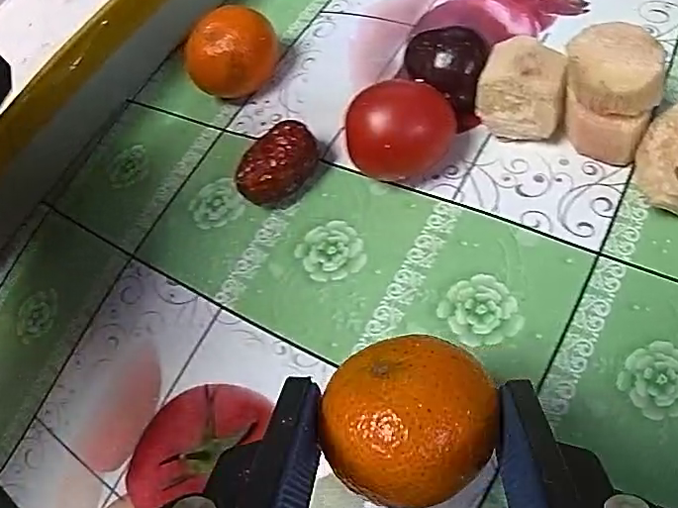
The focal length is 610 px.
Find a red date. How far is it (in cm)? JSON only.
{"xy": [275, 161], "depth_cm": 18.3}
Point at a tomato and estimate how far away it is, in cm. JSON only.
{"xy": [401, 130], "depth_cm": 17.0}
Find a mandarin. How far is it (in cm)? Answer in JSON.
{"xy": [409, 422], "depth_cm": 10.3}
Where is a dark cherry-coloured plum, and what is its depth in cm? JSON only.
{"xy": [446, 57], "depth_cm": 18.3}
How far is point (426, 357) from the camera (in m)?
0.111
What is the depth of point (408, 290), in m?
0.170
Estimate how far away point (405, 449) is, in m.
0.102
